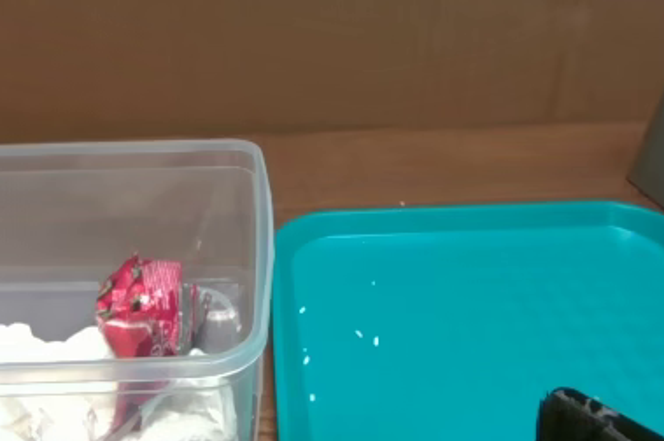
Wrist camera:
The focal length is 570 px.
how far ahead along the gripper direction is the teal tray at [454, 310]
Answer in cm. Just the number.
22.3
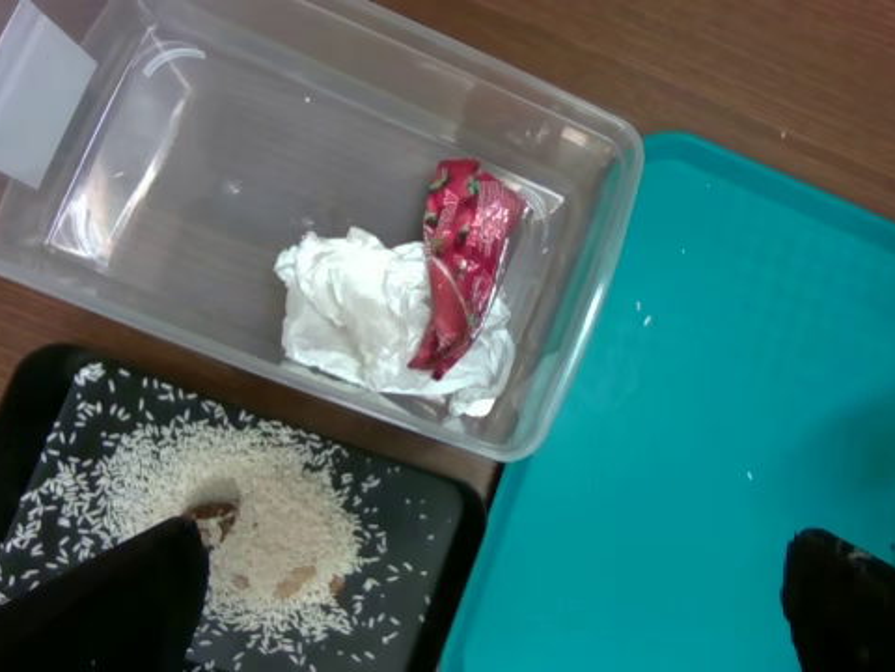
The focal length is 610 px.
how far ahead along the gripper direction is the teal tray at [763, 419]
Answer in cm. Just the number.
28.1
